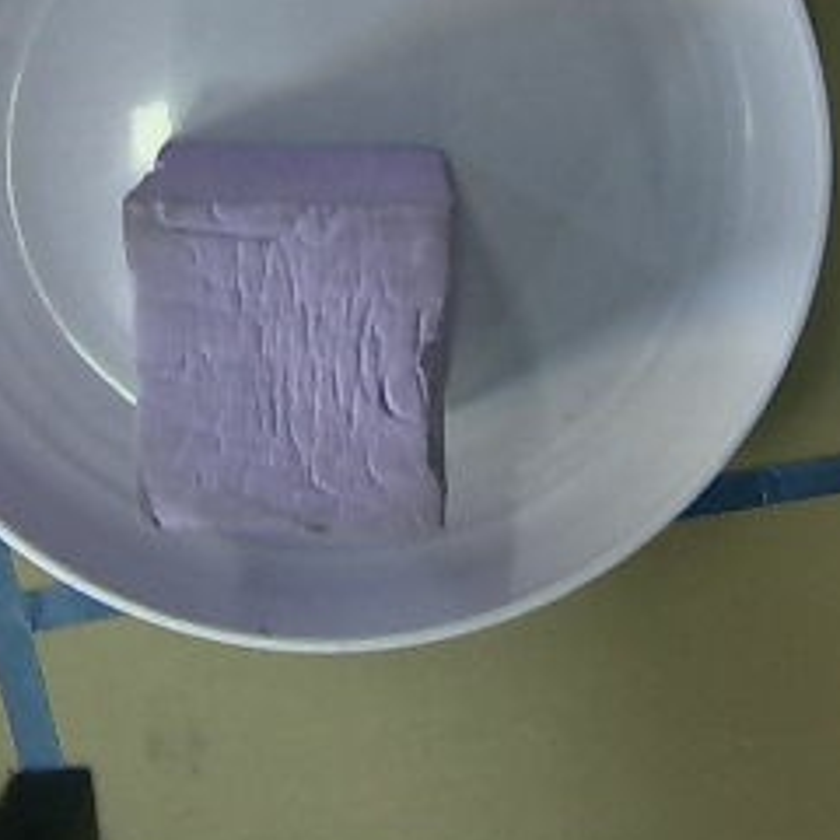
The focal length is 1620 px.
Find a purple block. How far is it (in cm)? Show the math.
Pixel: (292, 267)
Edges: (280, 531), (291, 150)
Apparent size = √((291 − 280)² + (531 − 150)²) = 381 px
Physical size ≈ 7.6 cm
Depth = focal length × physical size ÷ apparent size = 1620 × 7.6 ÷ 381 = 32.3 cm
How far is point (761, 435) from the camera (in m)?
0.363
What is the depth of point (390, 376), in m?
0.312
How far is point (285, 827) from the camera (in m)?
0.380
